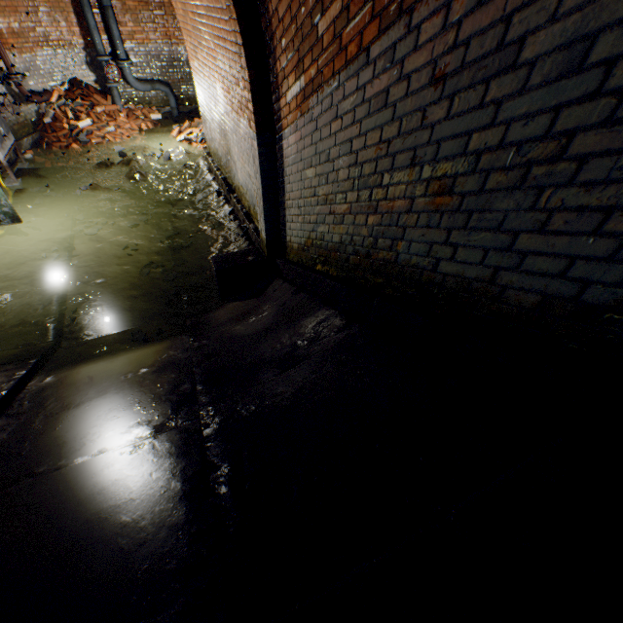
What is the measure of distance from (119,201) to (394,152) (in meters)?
6.78

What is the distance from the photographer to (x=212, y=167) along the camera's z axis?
23.8ft

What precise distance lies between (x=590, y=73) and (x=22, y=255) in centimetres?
724

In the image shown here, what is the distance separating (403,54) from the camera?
5.06 ft

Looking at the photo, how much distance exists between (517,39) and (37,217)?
8.11 meters

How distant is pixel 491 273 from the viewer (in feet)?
4.75

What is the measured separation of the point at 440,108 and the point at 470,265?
744mm

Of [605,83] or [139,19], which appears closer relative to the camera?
[605,83]

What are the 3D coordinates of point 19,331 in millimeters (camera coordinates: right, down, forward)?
(-3923, 269, 4191)

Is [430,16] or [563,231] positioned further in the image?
[430,16]

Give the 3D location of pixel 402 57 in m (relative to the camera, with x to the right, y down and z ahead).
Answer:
(0.45, -1.26, 1.55)

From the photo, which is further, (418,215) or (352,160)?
(352,160)

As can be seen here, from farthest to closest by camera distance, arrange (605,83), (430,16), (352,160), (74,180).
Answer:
1. (74,180)
2. (352,160)
3. (430,16)
4. (605,83)

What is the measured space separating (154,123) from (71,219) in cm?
547

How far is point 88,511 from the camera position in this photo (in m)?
1.67

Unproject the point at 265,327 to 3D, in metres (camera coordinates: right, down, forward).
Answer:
(-0.48, 0.17, 3.22)

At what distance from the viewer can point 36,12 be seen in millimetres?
7730

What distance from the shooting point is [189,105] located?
11000 mm

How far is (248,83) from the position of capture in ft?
9.77

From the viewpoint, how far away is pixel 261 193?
147 inches

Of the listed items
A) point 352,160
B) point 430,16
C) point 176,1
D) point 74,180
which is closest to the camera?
point 430,16

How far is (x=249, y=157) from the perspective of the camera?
4.55m

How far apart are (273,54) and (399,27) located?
173 cm
